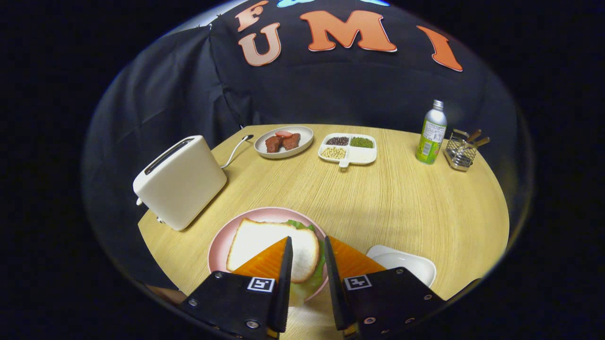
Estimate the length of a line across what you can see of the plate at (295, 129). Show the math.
True span ≈ 20.0 cm
Edge pixels: (255, 149), (313, 135)
Span in pixels = √((313 - 255)² + (149 - 135)²) = 60 px
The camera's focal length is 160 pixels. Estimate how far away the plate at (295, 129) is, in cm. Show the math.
Distance from the camera = focal length × true span / span in pixels = 160 × 20.0 / 60 = 53.3 cm
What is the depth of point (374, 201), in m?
0.277
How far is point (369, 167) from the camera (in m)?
0.353
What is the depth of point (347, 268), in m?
0.081
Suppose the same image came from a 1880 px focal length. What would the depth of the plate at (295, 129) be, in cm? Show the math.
Distance from the camera = focal length × true span / span in pixels = 1880 × 20.0 / 60 = 626.7 cm
